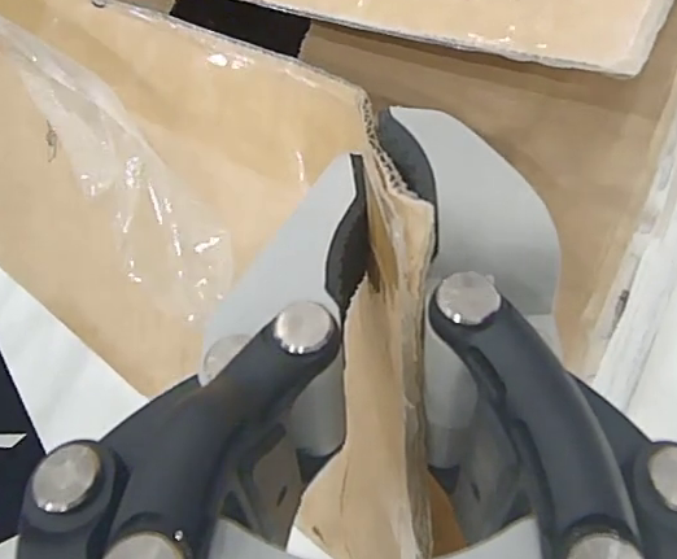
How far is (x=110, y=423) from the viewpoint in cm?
46.6

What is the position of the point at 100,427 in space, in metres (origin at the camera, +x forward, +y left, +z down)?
(0.472, 0.158, 0.097)

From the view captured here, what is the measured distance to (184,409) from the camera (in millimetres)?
84

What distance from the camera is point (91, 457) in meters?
0.08

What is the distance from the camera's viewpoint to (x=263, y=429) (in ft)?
0.28

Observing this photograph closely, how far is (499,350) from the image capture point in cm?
8.1

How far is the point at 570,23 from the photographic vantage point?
11.8cm

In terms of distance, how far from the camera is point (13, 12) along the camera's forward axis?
0.20m

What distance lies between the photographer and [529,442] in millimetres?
77

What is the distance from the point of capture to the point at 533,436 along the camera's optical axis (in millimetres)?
77
